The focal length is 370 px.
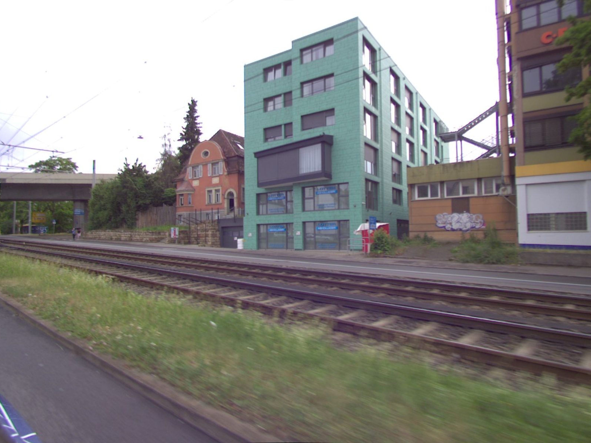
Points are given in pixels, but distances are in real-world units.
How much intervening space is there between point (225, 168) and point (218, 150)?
2526 millimetres

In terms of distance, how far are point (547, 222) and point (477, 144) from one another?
13742 mm

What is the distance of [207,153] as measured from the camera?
4575 cm

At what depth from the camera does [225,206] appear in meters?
43.8

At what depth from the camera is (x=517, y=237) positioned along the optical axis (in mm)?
25313

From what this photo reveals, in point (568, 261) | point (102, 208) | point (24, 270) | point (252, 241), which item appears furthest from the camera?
point (102, 208)

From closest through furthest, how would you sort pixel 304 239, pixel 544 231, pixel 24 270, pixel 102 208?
pixel 24 270 < pixel 544 231 < pixel 304 239 < pixel 102 208

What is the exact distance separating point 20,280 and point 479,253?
1822 centimetres

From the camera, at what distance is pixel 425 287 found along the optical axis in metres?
9.30

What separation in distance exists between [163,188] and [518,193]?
39464 millimetres

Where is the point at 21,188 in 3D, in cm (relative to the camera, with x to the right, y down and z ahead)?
(-4646, -550, 6173)

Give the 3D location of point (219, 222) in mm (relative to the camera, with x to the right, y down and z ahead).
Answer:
(-8142, 106, 39410)

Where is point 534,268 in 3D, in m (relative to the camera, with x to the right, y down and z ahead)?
(10.09, 1.95, 15.70)

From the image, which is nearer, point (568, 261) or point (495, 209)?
point (568, 261)

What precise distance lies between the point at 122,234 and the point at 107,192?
8.25 metres

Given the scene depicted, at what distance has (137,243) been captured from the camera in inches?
1682

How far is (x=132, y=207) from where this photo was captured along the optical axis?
4552 centimetres

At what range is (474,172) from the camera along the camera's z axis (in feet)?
87.1

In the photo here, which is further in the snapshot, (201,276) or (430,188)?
(430,188)

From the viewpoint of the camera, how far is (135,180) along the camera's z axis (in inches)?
1775

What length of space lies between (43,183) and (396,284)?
67.2 m

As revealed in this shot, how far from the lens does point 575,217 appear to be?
66.5ft

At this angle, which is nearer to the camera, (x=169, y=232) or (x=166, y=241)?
(x=166, y=241)
